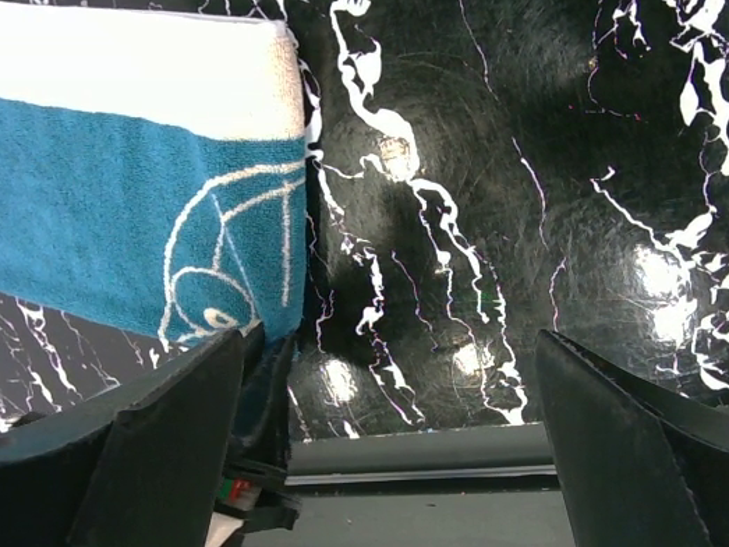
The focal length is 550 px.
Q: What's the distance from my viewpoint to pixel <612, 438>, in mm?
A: 97 millimetres
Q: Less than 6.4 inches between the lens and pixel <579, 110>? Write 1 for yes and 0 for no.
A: 0
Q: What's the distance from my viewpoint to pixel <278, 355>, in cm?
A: 29.8 centimetres
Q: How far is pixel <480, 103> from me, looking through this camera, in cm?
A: 24.1 centimetres
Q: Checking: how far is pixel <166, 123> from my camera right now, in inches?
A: 11.2 inches
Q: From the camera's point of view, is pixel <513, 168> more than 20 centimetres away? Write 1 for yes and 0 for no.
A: 1
